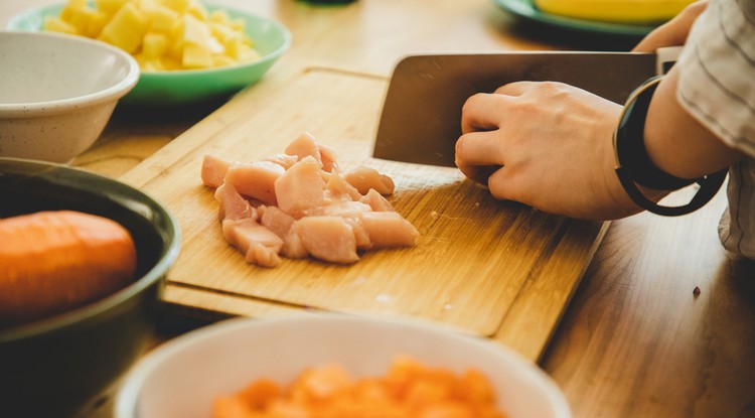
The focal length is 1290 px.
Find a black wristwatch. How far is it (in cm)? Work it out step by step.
Pixel: (645, 167)
Edges: (624, 105), (685, 214)
Apparent size = √((685 - 624)² + (214 - 105)²) = 125 px
True size ≈ 6.6 cm
Distance = focal length × true size / apparent size = 1290 × 6.6 / 125 = 68.1 cm
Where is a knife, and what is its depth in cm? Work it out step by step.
Pixel: (469, 75)
Edges: (379, 123), (677, 47)
Apparent size = √((677 - 379)² + (123 - 47)²) = 308 px
True size ≈ 19.6 cm
Distance = focal length × true size / apparent size = 1290 × 19.6 / 308 = 82.1 cm
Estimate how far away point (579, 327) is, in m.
0.688
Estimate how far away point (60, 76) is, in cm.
83.8
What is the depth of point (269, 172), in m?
0.748
